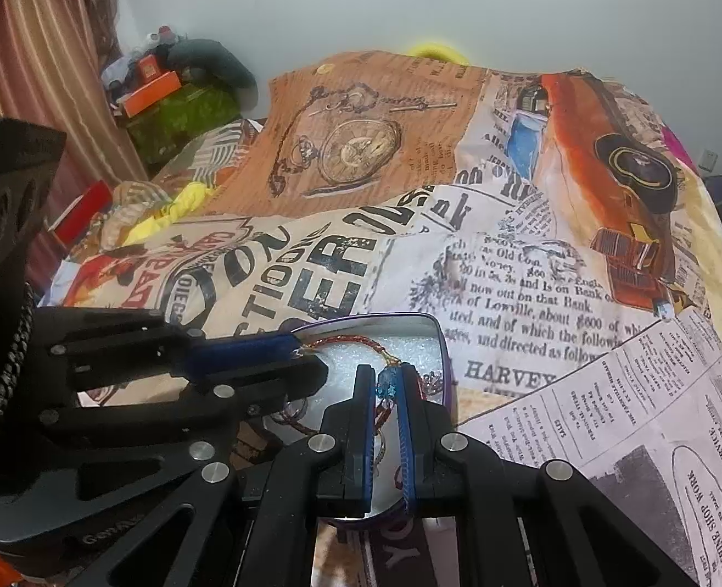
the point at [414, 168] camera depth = 38 centimetres
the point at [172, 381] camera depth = 18 centimetres
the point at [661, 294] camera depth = 16 centimetres
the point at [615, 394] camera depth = 13 centimetres
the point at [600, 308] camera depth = 16 centimetres
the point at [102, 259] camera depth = 34 centimetres
